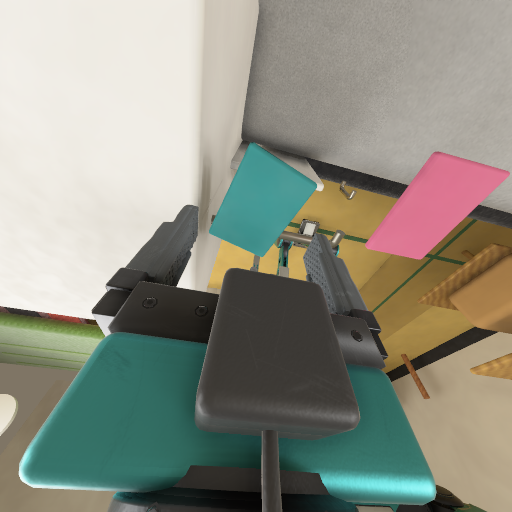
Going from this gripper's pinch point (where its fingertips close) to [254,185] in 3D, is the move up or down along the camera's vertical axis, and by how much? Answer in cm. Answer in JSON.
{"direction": "up", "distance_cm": 4.5}

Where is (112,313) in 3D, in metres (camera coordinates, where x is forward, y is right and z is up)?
(0.069, -0.053, -0.021)

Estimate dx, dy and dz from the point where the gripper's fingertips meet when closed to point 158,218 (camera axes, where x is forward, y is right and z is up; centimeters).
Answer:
(4.7, -10.6, 2.3)

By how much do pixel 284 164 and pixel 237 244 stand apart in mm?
95

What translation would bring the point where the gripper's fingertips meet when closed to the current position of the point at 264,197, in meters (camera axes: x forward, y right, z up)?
(0.018, 0.008, 0.037)

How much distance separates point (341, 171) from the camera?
800mm

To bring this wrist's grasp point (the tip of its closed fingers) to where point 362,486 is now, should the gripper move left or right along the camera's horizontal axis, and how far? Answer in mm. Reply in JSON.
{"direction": "right", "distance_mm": 25}

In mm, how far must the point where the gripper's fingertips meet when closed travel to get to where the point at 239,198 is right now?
44

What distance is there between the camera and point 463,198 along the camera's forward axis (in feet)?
0.555

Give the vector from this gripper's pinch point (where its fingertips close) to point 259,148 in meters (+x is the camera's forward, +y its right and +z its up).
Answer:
(-0.007, 0.003, 0.068)

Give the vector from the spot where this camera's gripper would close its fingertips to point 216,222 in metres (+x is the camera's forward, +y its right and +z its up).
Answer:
(0.037, -0.041, 0.016)

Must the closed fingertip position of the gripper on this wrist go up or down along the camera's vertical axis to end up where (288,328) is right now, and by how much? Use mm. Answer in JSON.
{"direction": "down", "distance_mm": 36}

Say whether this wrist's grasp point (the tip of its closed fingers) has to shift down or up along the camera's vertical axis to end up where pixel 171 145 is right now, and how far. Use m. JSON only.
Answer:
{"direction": "up", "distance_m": 0.075}

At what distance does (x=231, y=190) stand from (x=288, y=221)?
64 mm

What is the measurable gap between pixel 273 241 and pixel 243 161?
8.6 cm

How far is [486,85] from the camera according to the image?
43.6 centimetres

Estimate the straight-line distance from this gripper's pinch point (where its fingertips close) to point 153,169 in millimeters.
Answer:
113

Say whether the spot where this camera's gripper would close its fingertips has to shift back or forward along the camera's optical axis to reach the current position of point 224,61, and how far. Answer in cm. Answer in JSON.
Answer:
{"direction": "forward", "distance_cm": 3.1}

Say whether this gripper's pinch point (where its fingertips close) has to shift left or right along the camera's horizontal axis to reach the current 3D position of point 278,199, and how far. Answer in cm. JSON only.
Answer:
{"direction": "right", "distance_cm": 2.2}

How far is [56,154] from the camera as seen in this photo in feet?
0.546
